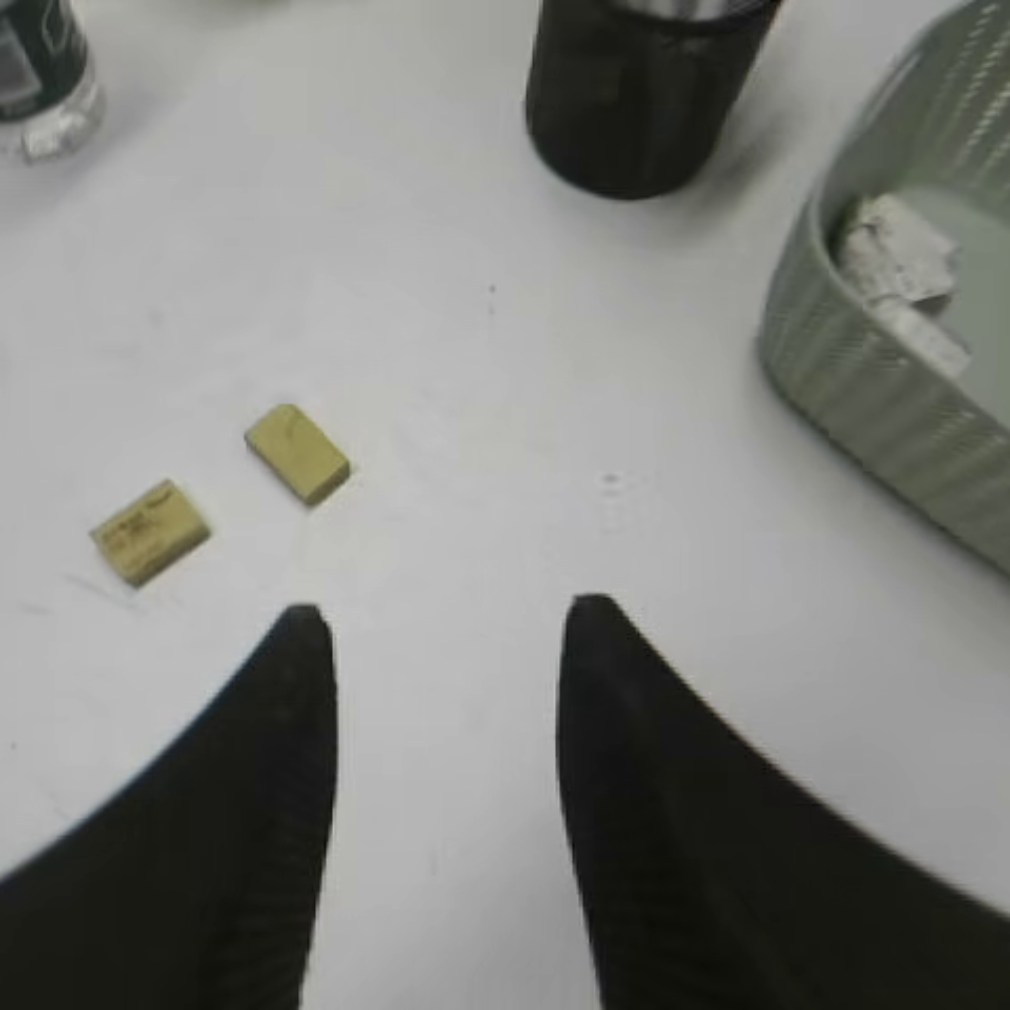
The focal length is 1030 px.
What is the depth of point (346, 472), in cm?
35.6
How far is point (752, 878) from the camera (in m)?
0.07
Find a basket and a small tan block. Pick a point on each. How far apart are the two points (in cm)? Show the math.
Basket: pixel (998, 127), depth: about 39.0 cm
Small tan block: pixel (156, 527), depth: about 33.9 cm
Offset across the image: about 33.4 cm
Depth offset = 39.0 - 33.9 = 5.1 cm
Straight-line distance = sqrt(offset across the image^2 + depth offset^2) = sqrt(33.4^2 + 5.1^2) = 33.8 cm
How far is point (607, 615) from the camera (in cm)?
11.3
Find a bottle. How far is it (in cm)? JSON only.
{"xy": [7, 64], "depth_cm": 34.8}
